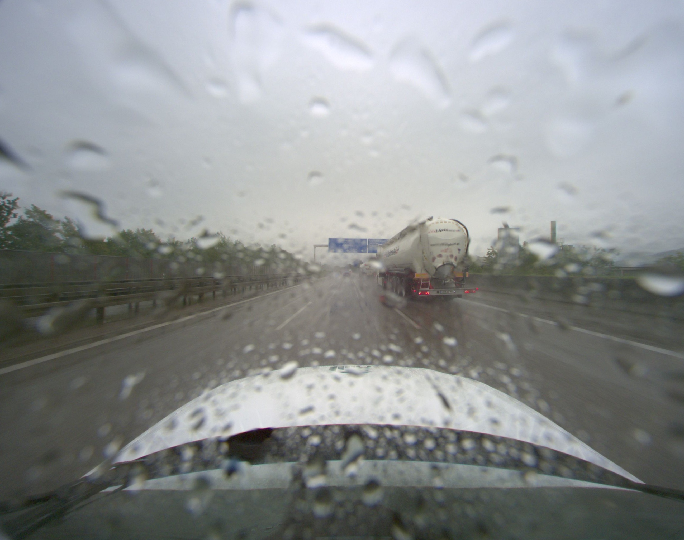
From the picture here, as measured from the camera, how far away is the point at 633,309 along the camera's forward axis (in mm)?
8554

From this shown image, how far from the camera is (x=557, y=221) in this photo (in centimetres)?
7086

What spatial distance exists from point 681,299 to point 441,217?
7.19 metres

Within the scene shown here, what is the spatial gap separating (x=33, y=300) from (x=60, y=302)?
5.92ft

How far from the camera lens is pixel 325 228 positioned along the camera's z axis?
2571 inches

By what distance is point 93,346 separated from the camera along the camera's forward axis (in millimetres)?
5309

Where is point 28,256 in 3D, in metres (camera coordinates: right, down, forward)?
(-27.93, -1.02, 22.44)

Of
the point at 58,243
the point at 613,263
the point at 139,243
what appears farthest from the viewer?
the point at 139,243

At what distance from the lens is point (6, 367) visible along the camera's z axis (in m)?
4.16

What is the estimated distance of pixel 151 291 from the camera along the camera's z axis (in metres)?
12.1

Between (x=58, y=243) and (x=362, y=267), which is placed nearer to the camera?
(x=58, y=243)

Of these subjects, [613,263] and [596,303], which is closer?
[596,303]

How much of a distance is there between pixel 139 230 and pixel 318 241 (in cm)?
3593

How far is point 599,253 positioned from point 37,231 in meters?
49.9

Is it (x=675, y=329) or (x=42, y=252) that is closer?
(x=675, y=329)

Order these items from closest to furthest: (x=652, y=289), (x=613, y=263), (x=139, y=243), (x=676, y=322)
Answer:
1. (x=676, y=322)
2. (x=652, y=289)
3. (x=613, y=263)
4. (x=139, y=243)

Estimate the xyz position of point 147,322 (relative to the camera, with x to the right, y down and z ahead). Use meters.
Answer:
(-6.18, 1.67, 7.94)

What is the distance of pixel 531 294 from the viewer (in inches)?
531

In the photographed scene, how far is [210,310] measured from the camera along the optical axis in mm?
10220

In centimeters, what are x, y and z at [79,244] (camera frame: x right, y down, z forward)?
(-3147, -280, 3015)

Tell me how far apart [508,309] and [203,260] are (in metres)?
53.0

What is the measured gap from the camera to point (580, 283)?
35.6ft

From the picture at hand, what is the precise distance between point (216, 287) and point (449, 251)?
12.6 metres
